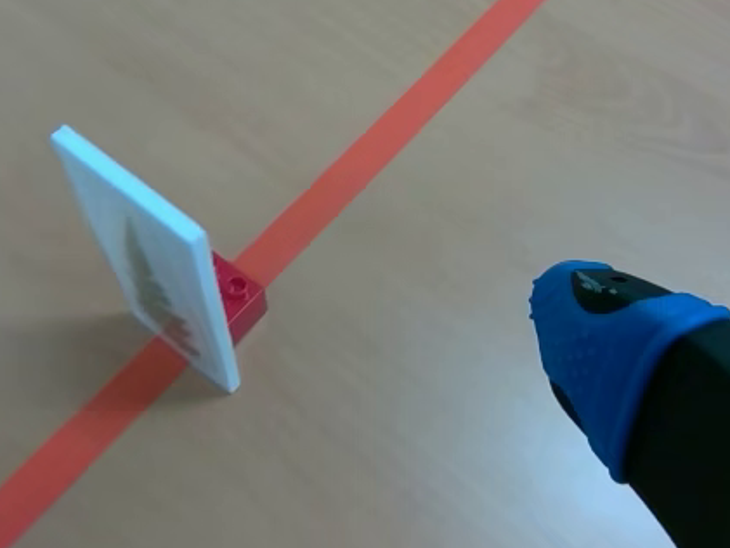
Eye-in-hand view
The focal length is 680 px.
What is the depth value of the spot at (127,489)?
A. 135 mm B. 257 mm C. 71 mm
B. 257 mm

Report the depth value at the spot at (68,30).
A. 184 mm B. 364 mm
B. 364 mm

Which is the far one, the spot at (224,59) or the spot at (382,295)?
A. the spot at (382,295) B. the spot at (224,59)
B. the spot at (224,59)

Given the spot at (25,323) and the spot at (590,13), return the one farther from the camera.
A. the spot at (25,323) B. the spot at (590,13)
B. the spot at (590,13)

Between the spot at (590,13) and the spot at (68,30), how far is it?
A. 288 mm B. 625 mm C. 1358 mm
A. 288 mm

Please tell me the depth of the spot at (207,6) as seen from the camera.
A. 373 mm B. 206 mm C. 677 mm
A. 373 mm

